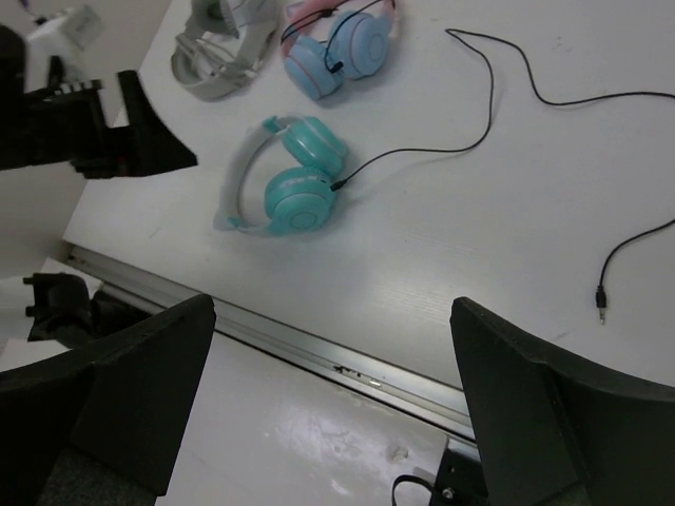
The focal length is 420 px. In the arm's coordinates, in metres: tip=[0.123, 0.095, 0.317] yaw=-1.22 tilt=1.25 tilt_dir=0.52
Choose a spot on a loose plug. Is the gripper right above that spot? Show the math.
Loose plug: pixel (601, 302)
Spot straight below the gripper: (481, 361)
Error right in the image: about 0.112 m
Error up in the image: about 0.050 m
Image right, in the arm's axes = (cos(yaw), sin(yaw)) = (cos(-1.22), sin(-1.22)) = (0.344, -0.939)
Image up, in the arm's axes = (-sin(yaw), cos(yaw)) = (0.939, 0.344)
Move = error right * image right + error up * image up = 0.112 * (0.344, -0.939) + 0.050 * (0.939, 0.344) = (0.085, -0.088) m
Goal = tip + move = (0.123, 0.095) + (0.085, -0.088) = (0.208, 0.007) m
Distance to move = sqrt(0.085^2 + (-0.088)^2) = 0.122 m
Lined up (within 0.02 m)? 0.122 >= 0.02, so no
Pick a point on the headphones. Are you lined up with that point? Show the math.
Headphones: pixel (290, 182)
Spot straight below the gripper: (481, 361)
Error right in the image: about -0.183 m
Error up in the image: about 0.201 m
Image right, in the arm's axes = (cos(yaw), sin(yaw)) = (cos(-1.22), sin(-1.22)) = (0.344, -0.939)
Image up, in the arm's axes = (-sin(yaw), cos(yaw)) = (0.939, 0.344)
Move = error right * image right + error up * image up = -0.183 * (0.344, -0.939) + 0.201 * (0.939, 0.344) = (0.126, 0.241) m
Goal = tip + move = (0.123, 0.095) + (0.126, 0.241) = (0.249, 0.336) m
Distance to move = sqrt(0.126^2 + 0.241^2) = 0.272 m
Lined up (within 0.02 m)? 0.272 >= 0.02, so no
